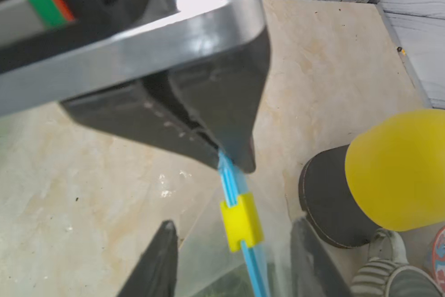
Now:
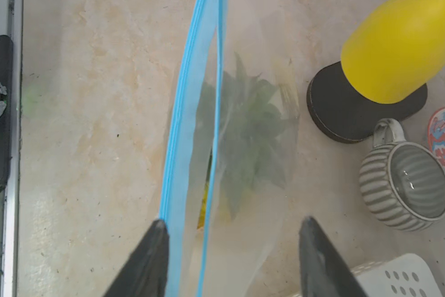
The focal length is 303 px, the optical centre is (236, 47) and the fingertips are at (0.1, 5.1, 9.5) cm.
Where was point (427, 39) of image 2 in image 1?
out of view
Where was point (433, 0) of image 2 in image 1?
out of view
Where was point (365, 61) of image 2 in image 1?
[378, 182]
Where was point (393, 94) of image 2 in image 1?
[404, 223]
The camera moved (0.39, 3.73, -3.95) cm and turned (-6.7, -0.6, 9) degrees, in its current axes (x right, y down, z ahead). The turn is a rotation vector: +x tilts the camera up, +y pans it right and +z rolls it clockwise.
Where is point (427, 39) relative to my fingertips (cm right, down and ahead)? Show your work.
Same point in image 1: out of view, so can't triangulate
Estimated depth ~ 24.4 cm
Right of the camera = (x - centre x) * depth / focal length = (427 - 236) * 24.4 / 303 = 15.4 cm
Down from the camera = (y - centre y) * depth / focal length = (39 - 47) * 24.4 / 303 = -0.6 cm
From the fingertips = (right, down, depth) - fingertips = (15.4, -0.6, 24.4) - (0.1, 5.1, 9.5) = (15.3, -5.7, 14.9) cm
If I closed now, would that point be between the fingertips? no
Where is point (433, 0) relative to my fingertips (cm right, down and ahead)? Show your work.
Same point in image 1: out of view, so can't triangulate
Estimated depth ~ 23.4 cm
Right of the camera ~ 15.3 cm
Down from the camera ~ -3.4 cm
From the fingertips = (right, down, depth) - fingertips = (15.3, -3.4, 23.4) - (0.1, 5.1, 9.5) = (15.2, -8.5, 13.9) cm
If I closed now, would that point be between the fingertips? no
